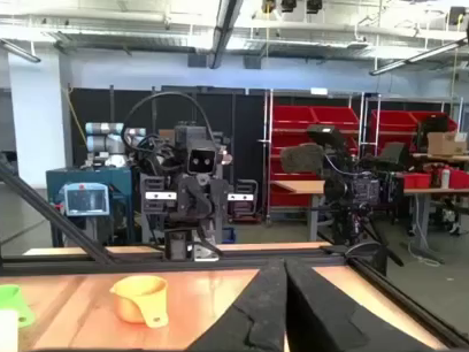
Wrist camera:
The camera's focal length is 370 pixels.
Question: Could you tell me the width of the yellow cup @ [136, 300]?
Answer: 7.7 centimeters.

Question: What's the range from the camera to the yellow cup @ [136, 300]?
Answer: 52.7 centimeters.

